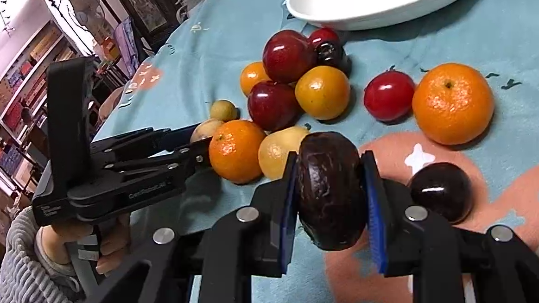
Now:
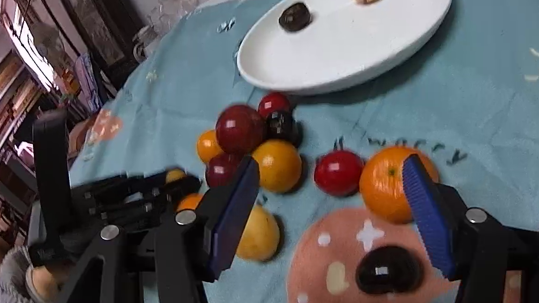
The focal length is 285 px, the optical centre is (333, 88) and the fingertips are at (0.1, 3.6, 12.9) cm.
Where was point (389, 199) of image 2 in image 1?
[446, 113]
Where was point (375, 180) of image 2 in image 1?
[430, 94]
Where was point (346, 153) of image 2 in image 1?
[399, 74]
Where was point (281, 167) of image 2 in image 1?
[330, 89]
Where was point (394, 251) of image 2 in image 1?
[449, 168]
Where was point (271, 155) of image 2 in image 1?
[320, 78]
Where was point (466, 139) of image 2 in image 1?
[520, 68]
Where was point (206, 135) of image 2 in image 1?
[251, 67]
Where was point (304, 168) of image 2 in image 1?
[352, 96]
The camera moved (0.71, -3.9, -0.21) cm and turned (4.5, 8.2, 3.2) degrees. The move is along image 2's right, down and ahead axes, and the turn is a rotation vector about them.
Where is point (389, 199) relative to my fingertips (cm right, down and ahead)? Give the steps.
In image 1: (446, 113)
Lens distortion: too large to triangulate
Depth: about 14.0 cm
Right of the camera: about 3.0 cm
Down from the camera: about 5.9 cm
From the fingertips = (right, down, depth) - fingertips = (3.0, 5.9, 14.0) - (0.1, 3.6, 12.9) = (2.9, 2.3, 1.1) cm
Between the fingers? no
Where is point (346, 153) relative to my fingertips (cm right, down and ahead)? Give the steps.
In image 1: (399, 74)
Lens distortion: small
Corrected for the turn = (399, 74) rotated by (-4.5, -8.2, -3.2) degrees = (357, 94)
Disparity in y = 94 - 153 = -59 px
Pixels from centre = 94 - 88 = 6 px
Depth = (focal length * move down - pixels from centre * move ahead) / disparity = (285 * (-3.9) - 6 * (-0.21)) / (-59) = (-1111.5 - (-1.26)) / (-59) = -1110.24 / (-59) = 18.8 cm
Right of the camera = (x - centre x) * depth / focal length = (346 - 333) * 18.8 / 285 = 0.9 cm
Down from the camera = (y - centre y) * depth / focal length = (153 - 88) * 18.8 / 285 = 4.3 cm
From the fingertips = (right, down, depth) - fingertips = (0.9, 4.3, 18.8) - (0.1, 3.6, 12.9) = (0.8, 0.7, 5.9) cm
Between the fingers? no
